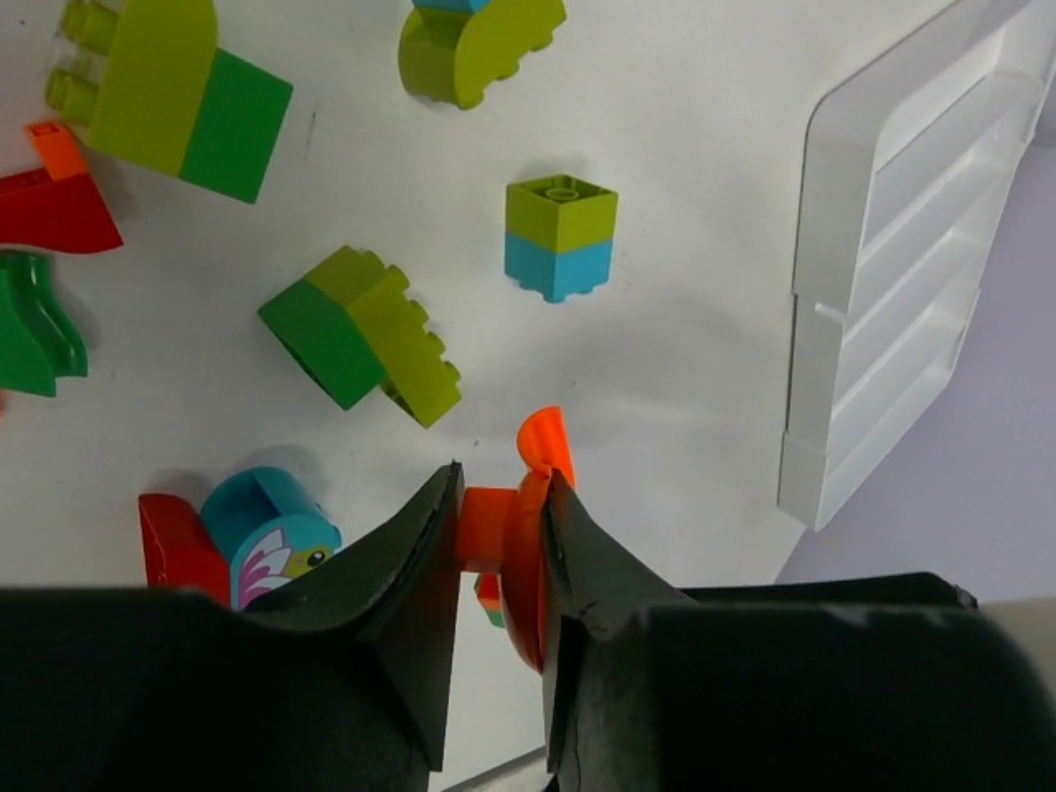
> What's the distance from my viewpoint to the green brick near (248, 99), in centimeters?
15.4
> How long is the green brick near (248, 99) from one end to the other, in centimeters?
3.1
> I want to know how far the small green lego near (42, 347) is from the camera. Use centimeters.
16.3
